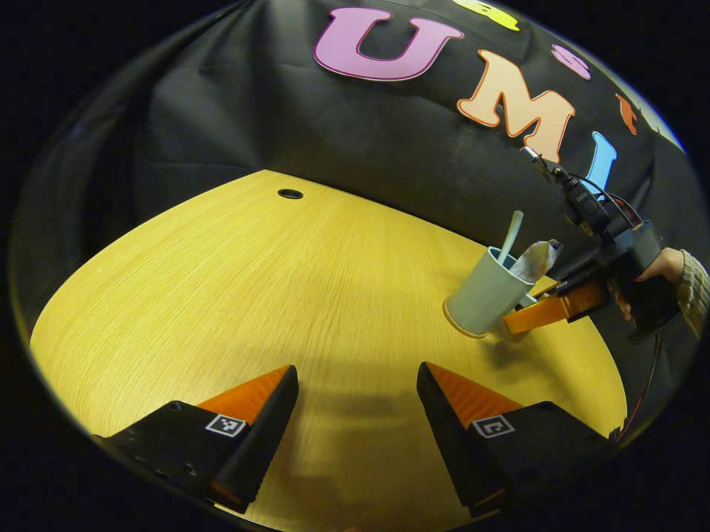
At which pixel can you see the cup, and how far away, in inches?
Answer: column 484, row 292, 10 inches
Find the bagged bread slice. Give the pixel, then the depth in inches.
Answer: Bagged bread slice not visible.
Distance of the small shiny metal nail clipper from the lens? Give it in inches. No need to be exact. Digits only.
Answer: Small shiny metal nail clipper not found.
